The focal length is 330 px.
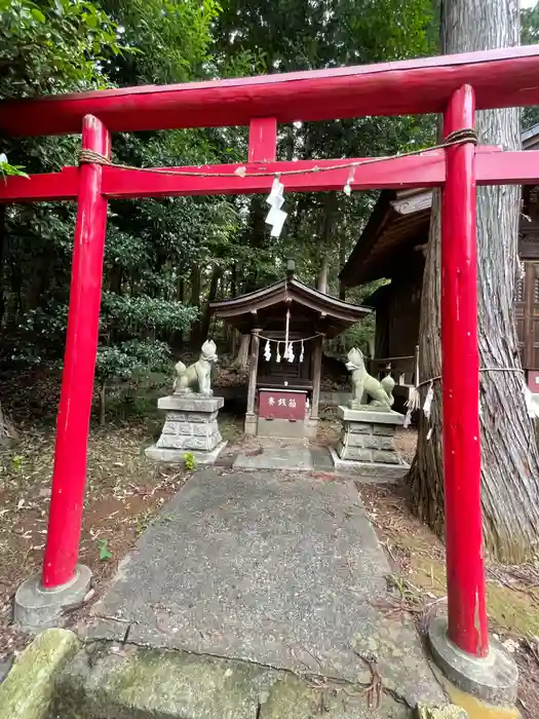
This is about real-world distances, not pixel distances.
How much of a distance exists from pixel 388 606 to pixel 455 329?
187 centimetres

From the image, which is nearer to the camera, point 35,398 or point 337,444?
point 337,444

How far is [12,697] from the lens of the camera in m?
1.53

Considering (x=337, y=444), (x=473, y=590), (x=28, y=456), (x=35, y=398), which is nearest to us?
(x=473, y=590)

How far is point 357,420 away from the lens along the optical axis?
4949mm

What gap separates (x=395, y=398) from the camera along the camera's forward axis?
8.47m

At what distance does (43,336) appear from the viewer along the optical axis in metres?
5.06

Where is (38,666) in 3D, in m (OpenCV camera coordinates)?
(-1.16, 1.54, 1.64)

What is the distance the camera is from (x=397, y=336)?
9.30 meters

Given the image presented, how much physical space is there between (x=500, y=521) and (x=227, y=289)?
18521mm

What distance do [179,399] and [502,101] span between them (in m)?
4.78

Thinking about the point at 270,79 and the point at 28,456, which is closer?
the point at 270,79

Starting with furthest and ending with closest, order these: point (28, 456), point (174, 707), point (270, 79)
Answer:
point (28, 456), point (270, 79), point (174, 707)

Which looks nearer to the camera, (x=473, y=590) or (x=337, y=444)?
(x=473, y=590)

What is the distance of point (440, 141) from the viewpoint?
10.4ft

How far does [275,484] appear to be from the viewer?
161 inches

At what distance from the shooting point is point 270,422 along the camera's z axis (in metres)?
6.79

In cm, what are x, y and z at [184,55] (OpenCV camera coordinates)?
(-155, -551, 593)

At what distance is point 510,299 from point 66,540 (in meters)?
4.16

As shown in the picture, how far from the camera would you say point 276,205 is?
212cm

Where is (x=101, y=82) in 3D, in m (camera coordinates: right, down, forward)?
(-1.86, -3.06, 3.61)

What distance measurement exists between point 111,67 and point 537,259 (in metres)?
8.30

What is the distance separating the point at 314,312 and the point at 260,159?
4.56 m
